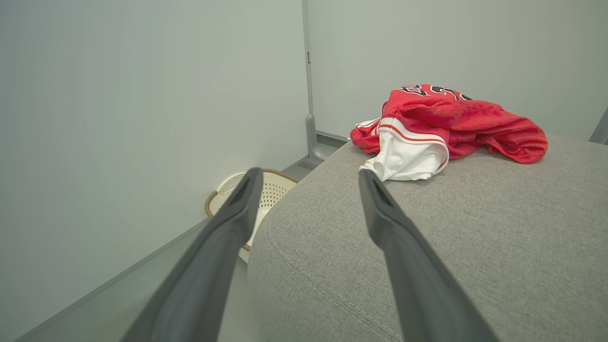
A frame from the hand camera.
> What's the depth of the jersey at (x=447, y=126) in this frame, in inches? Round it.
12 inches.
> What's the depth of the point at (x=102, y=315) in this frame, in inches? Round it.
19 inches.
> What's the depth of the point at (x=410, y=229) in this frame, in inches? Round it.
3 inches.
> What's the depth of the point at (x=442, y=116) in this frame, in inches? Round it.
12 inches.
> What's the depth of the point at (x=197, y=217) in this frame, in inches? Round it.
25 inches.
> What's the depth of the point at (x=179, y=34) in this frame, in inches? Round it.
19 inches.
